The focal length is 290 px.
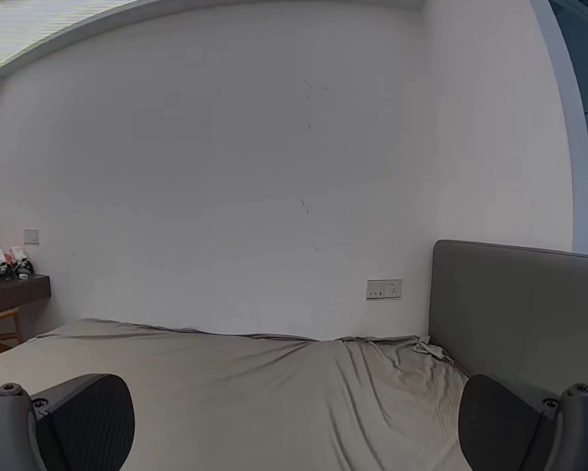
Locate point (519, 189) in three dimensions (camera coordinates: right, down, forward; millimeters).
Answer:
(735, -152, 764)

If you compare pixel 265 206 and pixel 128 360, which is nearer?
pixel 128 360

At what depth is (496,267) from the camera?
2.671ft

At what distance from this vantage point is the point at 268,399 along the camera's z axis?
2.791ft

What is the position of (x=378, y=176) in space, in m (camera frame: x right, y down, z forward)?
(0.413, -0.288, 1.372)

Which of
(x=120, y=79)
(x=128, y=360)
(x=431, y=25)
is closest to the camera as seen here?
(x=128, y=360)

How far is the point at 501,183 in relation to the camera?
0.864 metres

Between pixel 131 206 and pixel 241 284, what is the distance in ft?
2.389

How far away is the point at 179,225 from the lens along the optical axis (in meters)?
1.406

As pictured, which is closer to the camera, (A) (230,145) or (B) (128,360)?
(B) (128,360)

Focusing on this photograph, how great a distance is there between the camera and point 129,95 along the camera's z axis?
1387mm

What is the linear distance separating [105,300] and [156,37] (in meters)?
1.585

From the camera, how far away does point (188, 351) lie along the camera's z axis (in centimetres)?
117.4

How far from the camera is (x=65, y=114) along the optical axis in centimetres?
139.8

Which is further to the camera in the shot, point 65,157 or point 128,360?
point 65,157

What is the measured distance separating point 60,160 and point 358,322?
6.554ft

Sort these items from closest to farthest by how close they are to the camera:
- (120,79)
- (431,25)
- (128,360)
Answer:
(128,360)
(431,25)
(120,79)

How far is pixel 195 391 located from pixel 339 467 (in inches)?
21.65

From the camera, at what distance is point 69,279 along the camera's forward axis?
4.714ft

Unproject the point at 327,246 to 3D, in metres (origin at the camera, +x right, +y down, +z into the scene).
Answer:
(0.162, 0.050, 1.391)

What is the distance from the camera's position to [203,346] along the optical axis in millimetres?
1243

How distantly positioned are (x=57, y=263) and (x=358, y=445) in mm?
1875

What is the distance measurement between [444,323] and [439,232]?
457 millimetres
